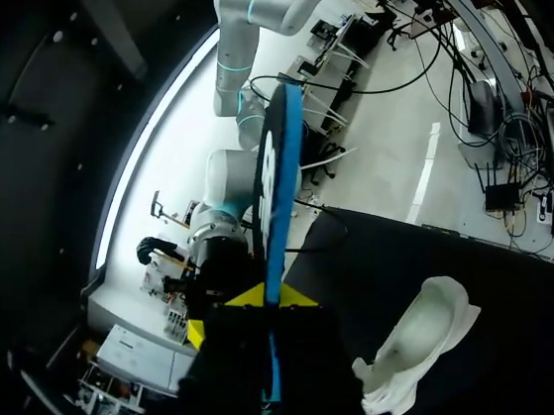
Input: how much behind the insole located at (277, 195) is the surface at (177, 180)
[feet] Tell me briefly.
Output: Approximately 9.5 feet.
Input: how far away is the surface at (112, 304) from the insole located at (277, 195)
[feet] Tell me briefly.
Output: 14.3 feet or so.
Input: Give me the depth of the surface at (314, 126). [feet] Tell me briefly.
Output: Looks like 11.1 feet.
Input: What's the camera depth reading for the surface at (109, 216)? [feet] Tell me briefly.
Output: Maybe 7.9 feet.
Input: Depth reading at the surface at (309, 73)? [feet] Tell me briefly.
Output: Maybe 9.0 feet.
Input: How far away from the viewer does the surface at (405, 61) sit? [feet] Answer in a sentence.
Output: I'd estimate 6.2 feet.
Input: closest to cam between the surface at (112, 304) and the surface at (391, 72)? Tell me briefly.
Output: Going with the surface at (391, 72).
